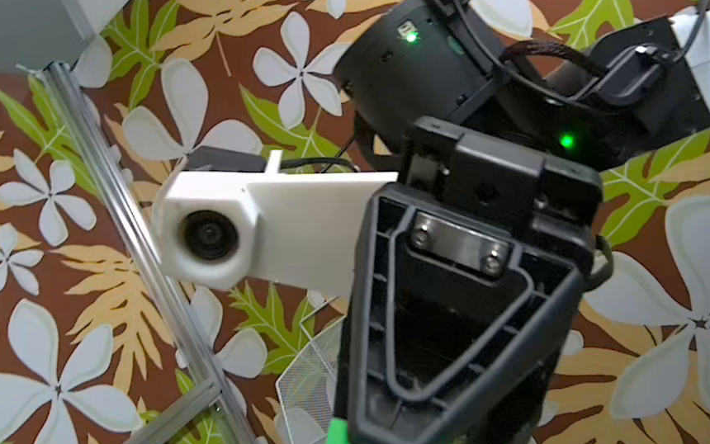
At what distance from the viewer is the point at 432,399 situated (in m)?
0.133

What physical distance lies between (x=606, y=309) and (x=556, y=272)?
577 millimetres

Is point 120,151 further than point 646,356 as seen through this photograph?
Yes

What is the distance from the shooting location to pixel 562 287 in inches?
6.21

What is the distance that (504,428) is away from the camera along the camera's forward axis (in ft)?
0.532

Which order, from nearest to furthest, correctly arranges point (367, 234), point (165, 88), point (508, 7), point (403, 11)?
point (367, 234) < point (403, 11) < point (508, 7) < point (165, 88)

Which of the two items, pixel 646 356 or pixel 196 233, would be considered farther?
pixel 646 356

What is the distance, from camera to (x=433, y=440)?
12.5 centimetres

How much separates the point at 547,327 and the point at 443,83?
0.394ft

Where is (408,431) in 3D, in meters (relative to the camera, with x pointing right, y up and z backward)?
(0.012, -0.043, -0.127)

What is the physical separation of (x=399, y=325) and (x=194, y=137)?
743mm

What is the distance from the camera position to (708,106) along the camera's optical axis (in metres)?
0.256

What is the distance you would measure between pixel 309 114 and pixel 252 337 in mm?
347

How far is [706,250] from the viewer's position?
0.631m

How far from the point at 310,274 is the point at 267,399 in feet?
2.433

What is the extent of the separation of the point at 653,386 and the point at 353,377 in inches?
26.49

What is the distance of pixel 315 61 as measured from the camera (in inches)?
29.56

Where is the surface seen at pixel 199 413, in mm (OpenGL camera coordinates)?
(-235, -267, -867)

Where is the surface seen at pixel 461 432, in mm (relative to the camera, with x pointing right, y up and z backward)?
(24, -44, -130)

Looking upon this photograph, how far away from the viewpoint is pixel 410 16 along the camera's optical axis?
0.237 meters

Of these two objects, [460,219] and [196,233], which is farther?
[196,233]

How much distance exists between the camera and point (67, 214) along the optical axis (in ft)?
2.735

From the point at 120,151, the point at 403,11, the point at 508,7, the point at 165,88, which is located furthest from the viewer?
the point at 120,151
